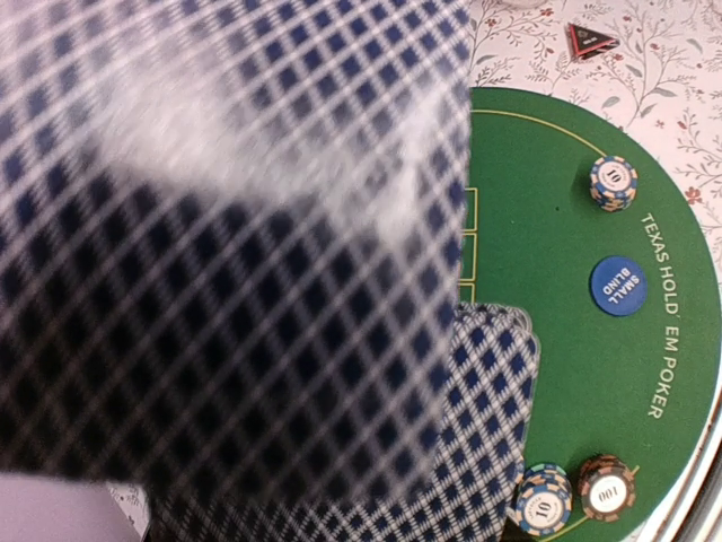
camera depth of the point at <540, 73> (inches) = 13.6
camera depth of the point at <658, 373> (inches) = 8.7
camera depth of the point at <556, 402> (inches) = 9.9
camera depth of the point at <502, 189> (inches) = 12.8
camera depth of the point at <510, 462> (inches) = 1.8
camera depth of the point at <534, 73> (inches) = 13.8
